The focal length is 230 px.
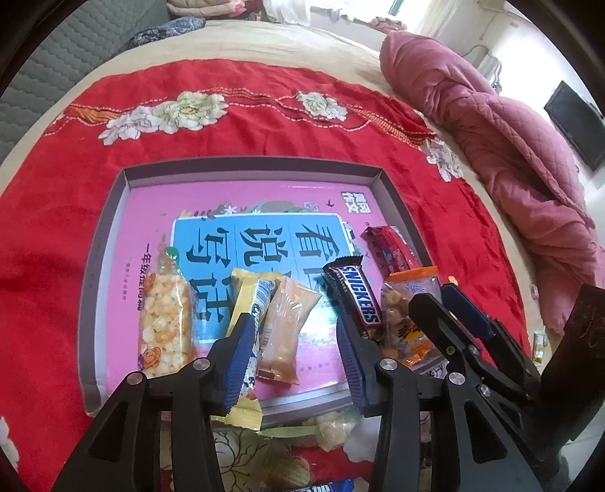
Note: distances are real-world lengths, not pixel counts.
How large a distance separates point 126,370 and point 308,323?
0.151 meters

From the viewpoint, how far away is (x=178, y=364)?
0.105 m

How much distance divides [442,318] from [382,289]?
0.175 feet

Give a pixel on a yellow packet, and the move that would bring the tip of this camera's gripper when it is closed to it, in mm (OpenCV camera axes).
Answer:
(248,299), offset (-31, -9, 15)

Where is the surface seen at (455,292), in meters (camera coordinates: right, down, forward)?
(0.126, 0.027, 0.154)

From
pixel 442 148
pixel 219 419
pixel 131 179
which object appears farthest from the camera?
pixel 442 148

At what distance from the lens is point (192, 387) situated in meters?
0.063

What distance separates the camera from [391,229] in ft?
0.725

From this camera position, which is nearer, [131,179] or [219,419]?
[219,419]

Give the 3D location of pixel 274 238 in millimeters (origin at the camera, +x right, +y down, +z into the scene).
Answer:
(-21, -19, 211)

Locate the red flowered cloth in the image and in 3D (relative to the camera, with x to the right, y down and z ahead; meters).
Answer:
[265,114], at (-0.048, -0.212, 0.292)

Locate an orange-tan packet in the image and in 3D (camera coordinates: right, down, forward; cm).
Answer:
(286, 329), at (-0.8, 4.8, 15.4)

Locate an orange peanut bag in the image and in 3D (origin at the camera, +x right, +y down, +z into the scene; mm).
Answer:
[394, 313], at (70, 39, 155)

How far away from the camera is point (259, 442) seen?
13.0 cm

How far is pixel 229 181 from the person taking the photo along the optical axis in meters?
0.231

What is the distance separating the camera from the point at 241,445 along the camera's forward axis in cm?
12.5

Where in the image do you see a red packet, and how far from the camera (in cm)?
(390, 246), 21.2 cm

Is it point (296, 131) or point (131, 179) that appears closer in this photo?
point (131, 179)

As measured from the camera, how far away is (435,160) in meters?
0.363

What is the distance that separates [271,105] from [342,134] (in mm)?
119

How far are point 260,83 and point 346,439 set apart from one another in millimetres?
511

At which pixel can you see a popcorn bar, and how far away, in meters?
[165, 326], 0.112 meters

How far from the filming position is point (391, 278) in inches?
5.96
